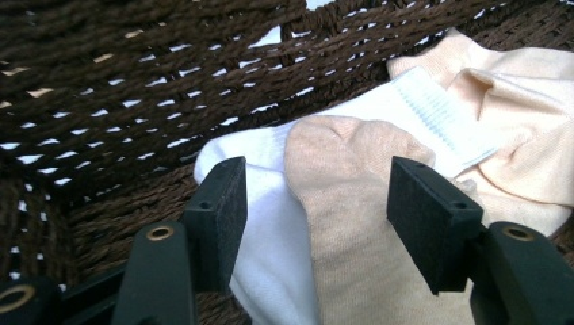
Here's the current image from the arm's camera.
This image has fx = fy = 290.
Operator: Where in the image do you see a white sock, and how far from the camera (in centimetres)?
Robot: <271, 224>, 12.5 centimetres
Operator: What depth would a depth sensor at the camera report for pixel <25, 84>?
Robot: 10.5 centimetres
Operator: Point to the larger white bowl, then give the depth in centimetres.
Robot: I can't find the larger white bowl in this picture.
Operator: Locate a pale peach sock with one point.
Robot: <520, 127>
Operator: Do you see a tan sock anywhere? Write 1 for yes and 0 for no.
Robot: 1
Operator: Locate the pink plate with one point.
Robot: I don't see a pink plate.
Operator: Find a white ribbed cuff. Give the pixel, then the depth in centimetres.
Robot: <439, 115>, 16.3 centimetres
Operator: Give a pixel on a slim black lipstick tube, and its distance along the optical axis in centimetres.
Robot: I can't answer that: there isn't a slim black lipstick tube in the photo.
